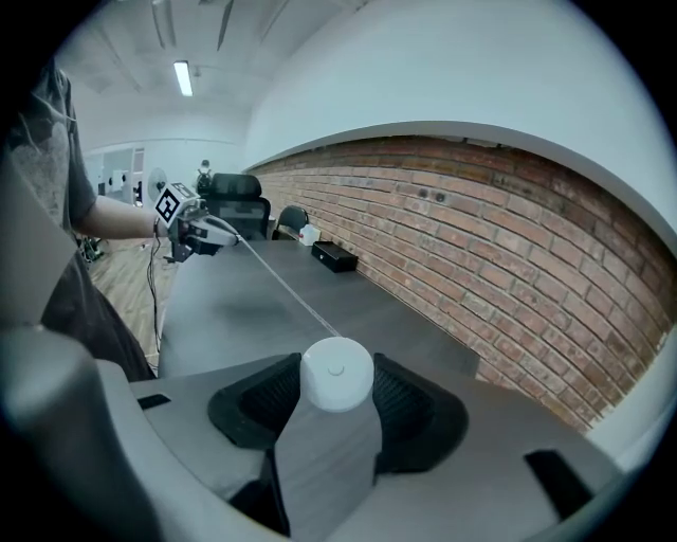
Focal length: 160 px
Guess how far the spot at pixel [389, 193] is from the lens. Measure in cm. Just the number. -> 65.6
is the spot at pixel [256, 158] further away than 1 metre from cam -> yes
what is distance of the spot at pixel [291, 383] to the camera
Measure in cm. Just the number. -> 8.4
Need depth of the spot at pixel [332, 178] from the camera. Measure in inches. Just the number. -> 36.4
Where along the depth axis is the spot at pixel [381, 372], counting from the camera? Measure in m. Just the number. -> 0.082
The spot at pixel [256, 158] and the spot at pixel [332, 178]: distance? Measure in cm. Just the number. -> 188.9
